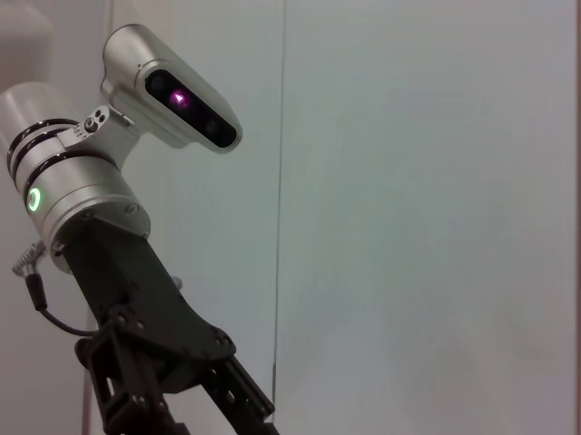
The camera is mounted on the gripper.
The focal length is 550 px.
Looking through the camera, the point at (318, 176) is about 61.3 cm away.
Seen from the camera, the point at (255, 298) lies at a depth of 70.0 cm.
Measured from the camera, the farther of the point at (297, 371) and the point at (480, 97) is the point at (297, 371).
The depth of the point at (273, 182) is 67.8 cm.
The distance from the camera to the point at (329, 62) is 60.7 cm.
